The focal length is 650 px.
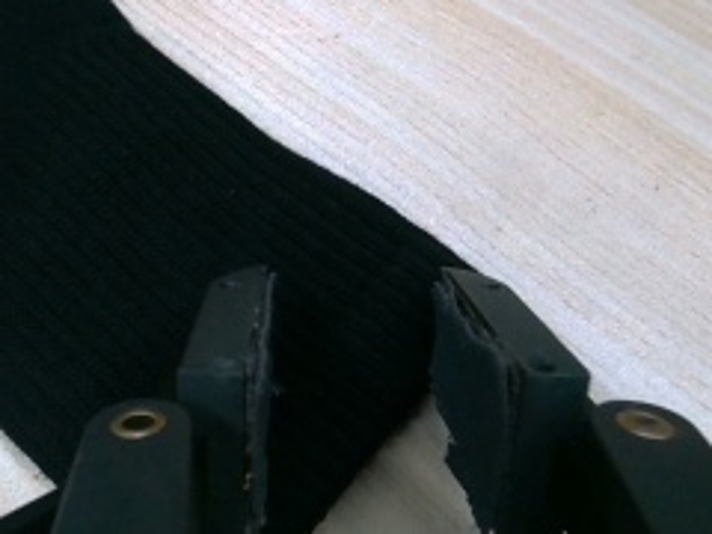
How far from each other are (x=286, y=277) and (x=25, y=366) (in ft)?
0.14

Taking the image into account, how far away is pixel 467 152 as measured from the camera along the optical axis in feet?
0.43

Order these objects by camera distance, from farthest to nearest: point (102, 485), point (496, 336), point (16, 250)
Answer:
point (16, 250) > point (496, 336) > point (102, 485)

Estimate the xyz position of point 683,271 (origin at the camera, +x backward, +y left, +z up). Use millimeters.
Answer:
(-126, -60, -1)

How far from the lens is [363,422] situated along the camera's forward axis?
0.10 meters

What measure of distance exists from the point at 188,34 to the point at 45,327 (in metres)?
0.08

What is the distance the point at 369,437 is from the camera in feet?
0.31

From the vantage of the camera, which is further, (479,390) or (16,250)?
(16,250)

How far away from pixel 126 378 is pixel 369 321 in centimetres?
3.8

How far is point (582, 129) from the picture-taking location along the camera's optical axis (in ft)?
0.45

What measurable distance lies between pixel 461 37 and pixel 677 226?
0.192ft

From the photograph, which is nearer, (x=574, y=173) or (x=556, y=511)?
(x=556, y=511)

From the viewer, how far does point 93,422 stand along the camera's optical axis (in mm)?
65

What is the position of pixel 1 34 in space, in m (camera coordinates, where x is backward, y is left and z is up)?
(-0.131, 0.075, 0.050)

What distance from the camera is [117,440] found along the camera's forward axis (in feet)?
0.20

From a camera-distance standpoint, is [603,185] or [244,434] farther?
[603,185]

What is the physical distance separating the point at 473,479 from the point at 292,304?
1.50 inches

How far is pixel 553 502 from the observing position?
0.242 ft

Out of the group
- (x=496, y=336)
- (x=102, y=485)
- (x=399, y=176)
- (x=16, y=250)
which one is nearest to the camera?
(x=102, y=485)

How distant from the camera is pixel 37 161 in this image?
0.377 feet

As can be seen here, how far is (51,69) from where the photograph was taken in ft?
0.41

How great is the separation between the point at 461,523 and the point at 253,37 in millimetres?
107

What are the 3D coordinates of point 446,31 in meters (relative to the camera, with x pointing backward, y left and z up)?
(-0.143, -0.019, 0.051)
